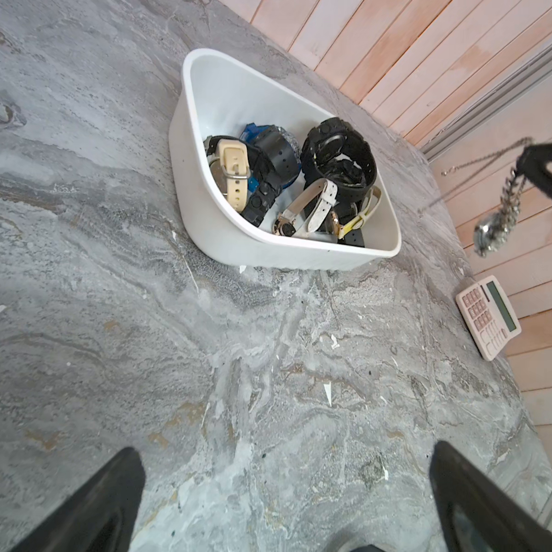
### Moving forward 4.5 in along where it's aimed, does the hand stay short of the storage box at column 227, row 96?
Yes.

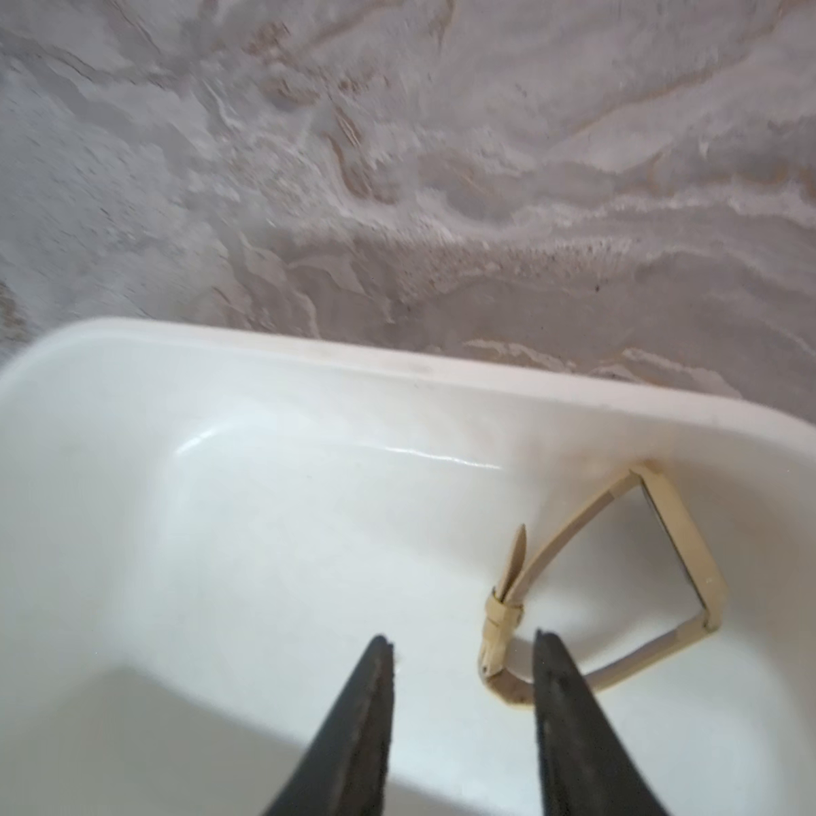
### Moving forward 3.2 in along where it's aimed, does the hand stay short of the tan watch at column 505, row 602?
No.

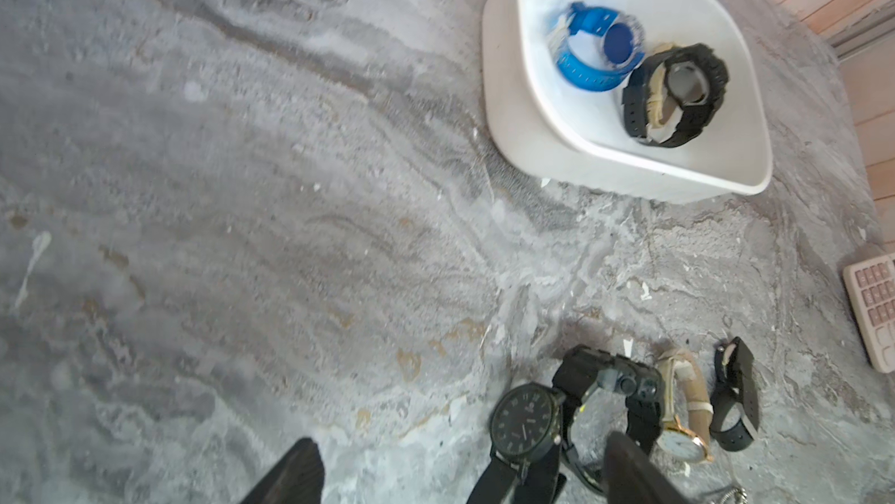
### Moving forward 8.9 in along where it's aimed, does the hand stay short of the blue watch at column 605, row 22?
Yes.

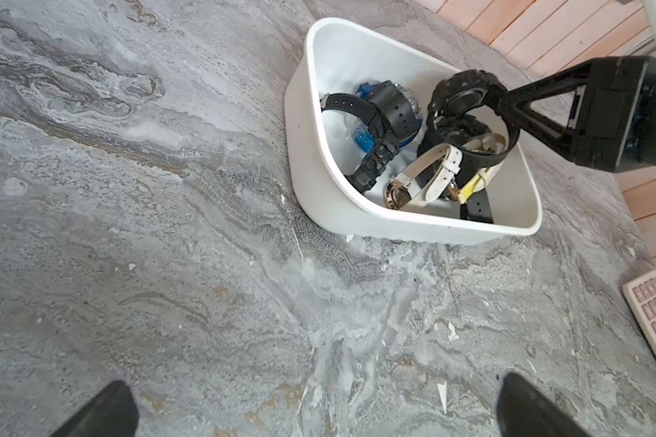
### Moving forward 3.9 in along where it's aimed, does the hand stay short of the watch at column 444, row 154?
Yes.

